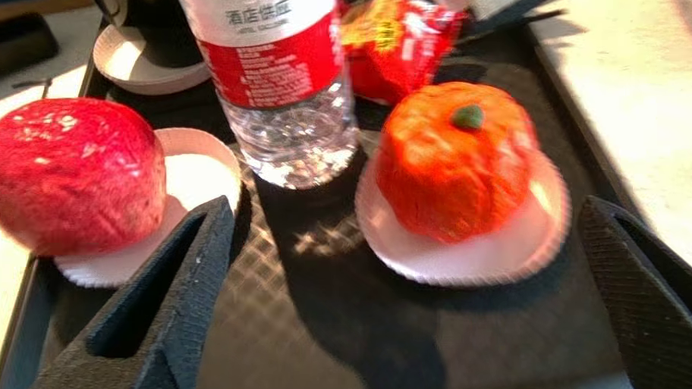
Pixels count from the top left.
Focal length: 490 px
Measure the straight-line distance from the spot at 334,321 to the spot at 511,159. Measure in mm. Around 112 millimeters.
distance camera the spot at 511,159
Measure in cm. 21.4 centimeters or so.
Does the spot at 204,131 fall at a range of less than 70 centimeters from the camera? yes
